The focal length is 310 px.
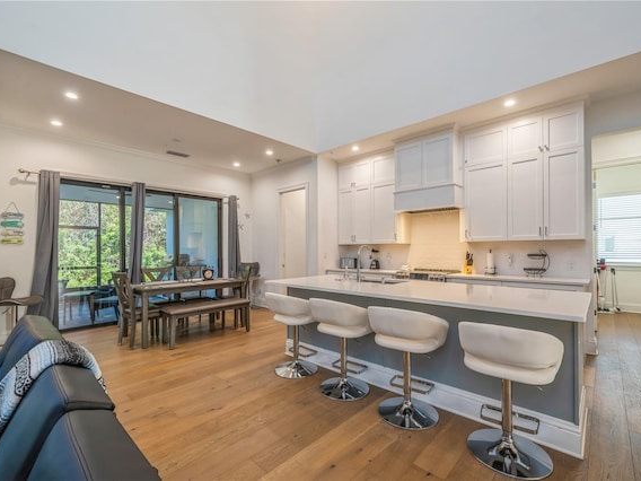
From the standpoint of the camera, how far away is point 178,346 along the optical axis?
4.09 m

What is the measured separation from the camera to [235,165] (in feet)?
20.9

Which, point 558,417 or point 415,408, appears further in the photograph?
point 415,408

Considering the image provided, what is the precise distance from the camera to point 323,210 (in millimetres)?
5645

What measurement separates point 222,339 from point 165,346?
709 mm

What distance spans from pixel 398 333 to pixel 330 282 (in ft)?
4.30

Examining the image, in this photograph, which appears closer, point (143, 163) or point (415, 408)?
point (415, 408)

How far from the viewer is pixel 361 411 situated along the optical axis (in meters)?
2.40

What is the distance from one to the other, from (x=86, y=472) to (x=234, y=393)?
2.22 meters

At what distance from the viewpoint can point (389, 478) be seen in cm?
171

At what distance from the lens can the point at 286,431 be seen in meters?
2.16

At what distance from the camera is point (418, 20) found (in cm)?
415

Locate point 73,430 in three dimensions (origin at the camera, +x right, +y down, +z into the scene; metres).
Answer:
(-0.65, 0.50, 0.84)

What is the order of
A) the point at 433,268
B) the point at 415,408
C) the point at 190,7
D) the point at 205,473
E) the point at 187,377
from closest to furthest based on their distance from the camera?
the point at 205,473
the point at 415,408
the point at 187,377
the point at 190,7
the point at 433,268

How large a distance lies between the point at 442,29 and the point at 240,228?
5.04 metres

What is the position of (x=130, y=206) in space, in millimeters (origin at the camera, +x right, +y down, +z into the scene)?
(-3269, -594, 5476)

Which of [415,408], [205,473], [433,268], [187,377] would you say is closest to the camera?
[205,473]

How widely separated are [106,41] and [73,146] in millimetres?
2368

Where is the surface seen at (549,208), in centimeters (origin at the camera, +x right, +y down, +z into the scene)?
(273, -38, 364)

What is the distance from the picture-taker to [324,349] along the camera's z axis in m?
3.41

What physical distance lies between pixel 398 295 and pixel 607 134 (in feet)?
11.0

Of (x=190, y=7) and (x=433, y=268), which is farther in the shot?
(x=433, y=268)

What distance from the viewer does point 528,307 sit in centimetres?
189
